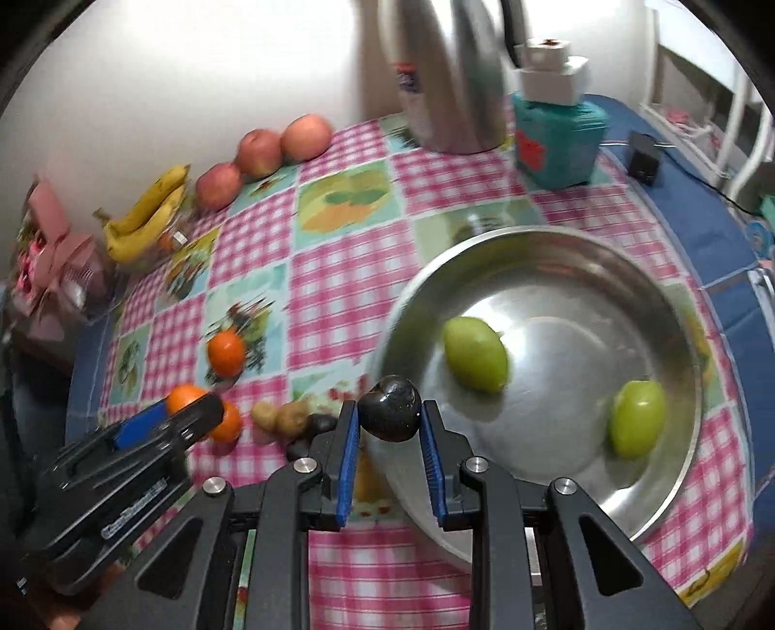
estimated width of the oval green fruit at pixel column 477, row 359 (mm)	37
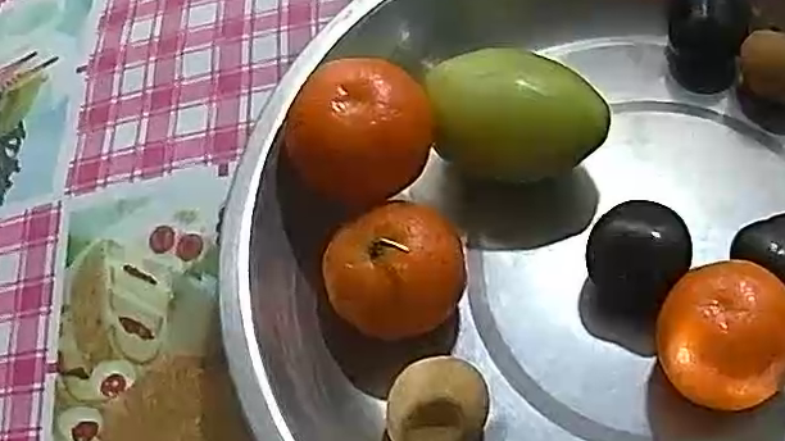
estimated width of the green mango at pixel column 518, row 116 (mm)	45
